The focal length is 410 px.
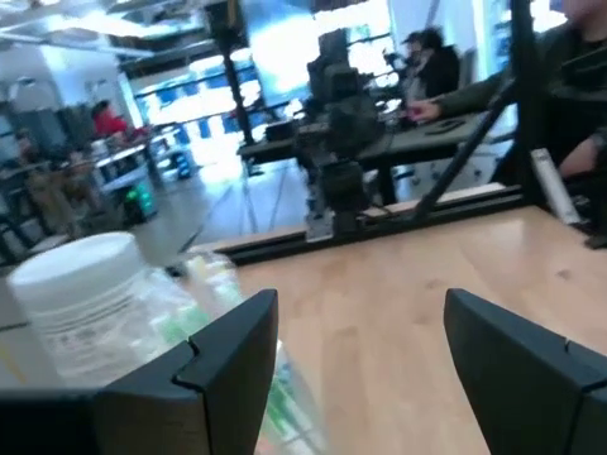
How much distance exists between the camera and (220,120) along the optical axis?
5.076m

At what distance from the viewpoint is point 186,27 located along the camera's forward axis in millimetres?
4853

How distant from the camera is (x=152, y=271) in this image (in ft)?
1.290

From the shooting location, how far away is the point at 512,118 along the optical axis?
0.729 m

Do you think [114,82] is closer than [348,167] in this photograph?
No

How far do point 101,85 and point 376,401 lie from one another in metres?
5.425

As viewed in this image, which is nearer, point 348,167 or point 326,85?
point 326,85

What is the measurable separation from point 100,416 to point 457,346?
0.081 m

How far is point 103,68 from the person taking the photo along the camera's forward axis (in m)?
4.866

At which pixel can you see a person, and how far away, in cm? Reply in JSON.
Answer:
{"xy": [603, 32], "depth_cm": 79.5}

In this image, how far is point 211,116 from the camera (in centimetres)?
506.6

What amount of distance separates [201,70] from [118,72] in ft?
3.194

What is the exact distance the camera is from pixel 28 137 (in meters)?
4.292

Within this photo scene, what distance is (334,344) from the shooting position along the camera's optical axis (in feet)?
1.672

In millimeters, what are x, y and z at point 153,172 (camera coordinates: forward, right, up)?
(5127, -1839, 676)

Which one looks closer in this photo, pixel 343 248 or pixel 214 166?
pixel 343 248

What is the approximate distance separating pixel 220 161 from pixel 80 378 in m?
4.970

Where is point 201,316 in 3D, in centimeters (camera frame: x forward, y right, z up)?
(30.0, -7.3, -6.5)
